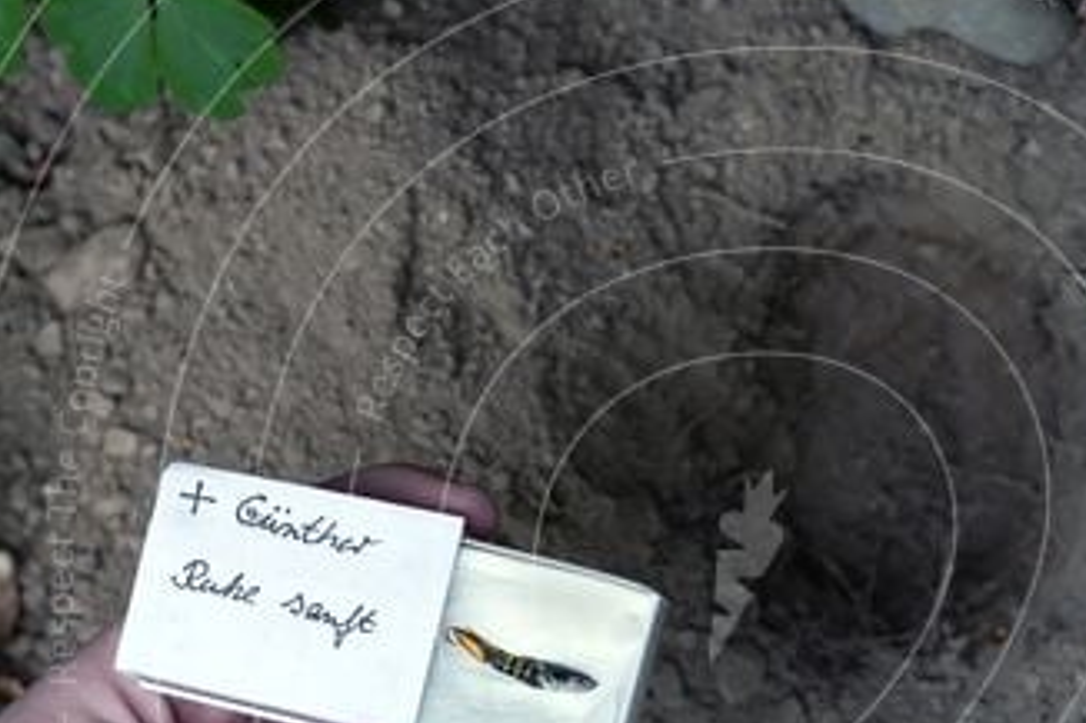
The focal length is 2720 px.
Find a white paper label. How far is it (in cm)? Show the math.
Pixel: (288, 598)
Edge pixels: (134, 574), (441, 621)
Size in the image = √((441 - 134)² + (621 - 574)²) = 311 px
Physical size ≈ 5.7 cm
Depth = focal length × physical size / size in the image = 2720 × 5.7 / 311 = 49.9 cm
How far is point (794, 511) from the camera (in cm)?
57.9
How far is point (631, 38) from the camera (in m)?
0.58
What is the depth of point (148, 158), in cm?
58.6
